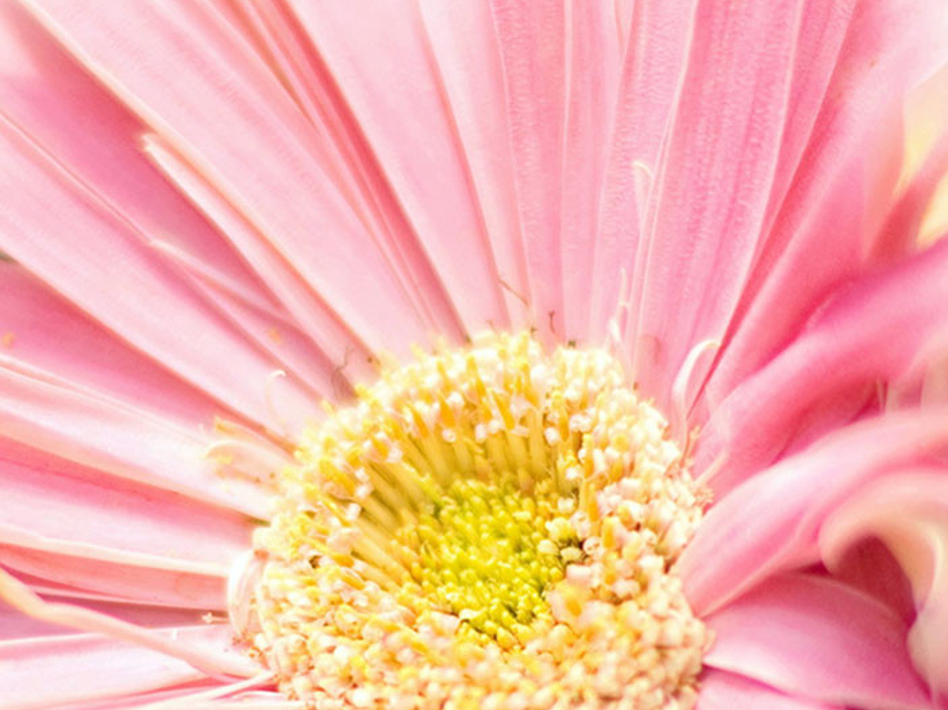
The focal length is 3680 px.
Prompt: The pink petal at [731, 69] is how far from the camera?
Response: 21.1 centimeters

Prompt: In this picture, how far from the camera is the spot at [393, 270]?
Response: 24.1 centimeters

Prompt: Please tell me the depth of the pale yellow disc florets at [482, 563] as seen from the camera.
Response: 24.1 centimeters

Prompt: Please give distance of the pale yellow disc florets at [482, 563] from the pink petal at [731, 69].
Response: 4.3 centimeters

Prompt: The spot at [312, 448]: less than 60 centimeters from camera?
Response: yes

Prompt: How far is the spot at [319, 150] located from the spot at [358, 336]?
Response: 1.5 centimeters

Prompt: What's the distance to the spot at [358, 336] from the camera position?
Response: 24.3 centimeters

